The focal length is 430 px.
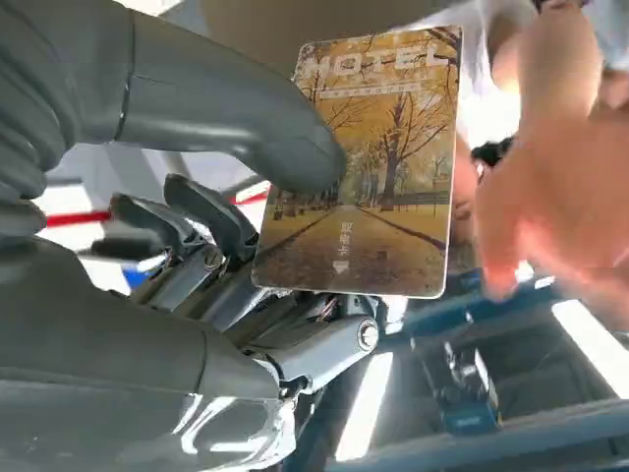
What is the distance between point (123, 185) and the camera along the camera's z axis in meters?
1.40

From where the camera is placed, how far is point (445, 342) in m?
2.19

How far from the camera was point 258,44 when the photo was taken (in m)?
0.31

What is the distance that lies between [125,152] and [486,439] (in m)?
2.04

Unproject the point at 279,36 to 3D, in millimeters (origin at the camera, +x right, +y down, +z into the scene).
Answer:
(-24, -140, 302)

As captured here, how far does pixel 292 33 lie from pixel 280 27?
0.01 metres

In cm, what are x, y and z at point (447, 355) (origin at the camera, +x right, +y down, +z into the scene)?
(69.2, 62.0, 216.1)

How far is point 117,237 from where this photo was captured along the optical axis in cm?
144.0

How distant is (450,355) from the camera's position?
7.034ft

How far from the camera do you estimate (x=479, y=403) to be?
198.1 centimetres

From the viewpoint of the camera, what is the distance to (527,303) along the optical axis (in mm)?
3530

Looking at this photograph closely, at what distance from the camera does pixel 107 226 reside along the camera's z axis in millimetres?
1441

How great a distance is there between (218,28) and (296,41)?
6.6 cm
